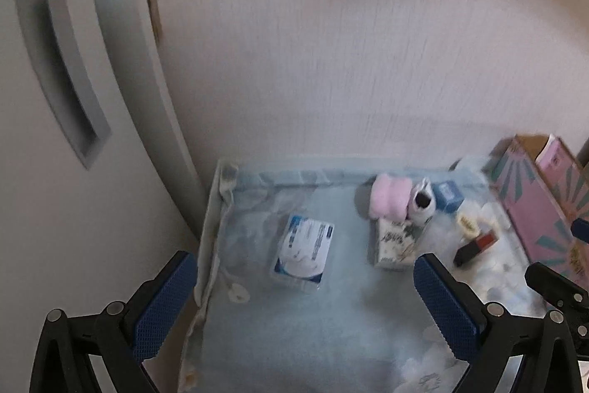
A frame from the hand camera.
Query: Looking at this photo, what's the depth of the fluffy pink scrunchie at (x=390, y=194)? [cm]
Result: About 32.3 centimetres
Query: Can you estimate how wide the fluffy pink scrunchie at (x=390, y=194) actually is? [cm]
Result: About 5.1 centimetres
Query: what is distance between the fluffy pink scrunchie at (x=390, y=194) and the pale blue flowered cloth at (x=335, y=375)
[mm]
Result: About 230 millimetres
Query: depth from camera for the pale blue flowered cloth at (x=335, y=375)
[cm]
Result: About 21.0 centimetres
